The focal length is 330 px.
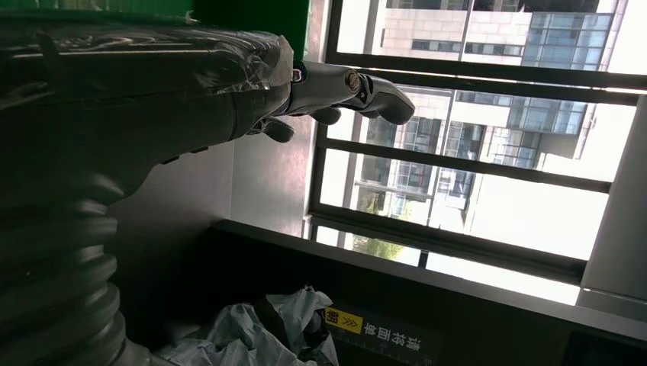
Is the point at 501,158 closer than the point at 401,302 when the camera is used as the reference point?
No

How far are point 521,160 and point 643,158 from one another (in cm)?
64.9

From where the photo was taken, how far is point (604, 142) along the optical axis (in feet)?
7.13

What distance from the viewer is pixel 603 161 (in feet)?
7.20

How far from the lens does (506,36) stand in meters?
2.31

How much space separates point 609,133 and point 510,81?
0.71 metres

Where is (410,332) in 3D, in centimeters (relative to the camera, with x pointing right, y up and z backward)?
(9.7, -16.7, -36.9)

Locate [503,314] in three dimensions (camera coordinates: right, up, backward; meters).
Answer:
(0.180, -0.131, -0.328)

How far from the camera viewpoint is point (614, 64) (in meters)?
2.10

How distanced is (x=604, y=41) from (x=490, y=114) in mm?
782

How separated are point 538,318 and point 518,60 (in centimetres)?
250.9

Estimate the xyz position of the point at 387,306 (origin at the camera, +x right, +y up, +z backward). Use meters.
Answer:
(0.072, -0.140, -0.375)

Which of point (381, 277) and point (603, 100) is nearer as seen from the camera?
point (381, 277)

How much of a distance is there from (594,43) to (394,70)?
1.30 metres

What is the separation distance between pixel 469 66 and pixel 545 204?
1.15 metres

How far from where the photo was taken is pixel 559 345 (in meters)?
0.31

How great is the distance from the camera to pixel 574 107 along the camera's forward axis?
2.21 m

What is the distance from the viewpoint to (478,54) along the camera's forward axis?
2.40 metres

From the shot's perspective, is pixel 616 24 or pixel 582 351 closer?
pixel 582 351

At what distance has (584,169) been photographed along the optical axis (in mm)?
2241

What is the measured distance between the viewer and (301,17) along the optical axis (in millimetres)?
403
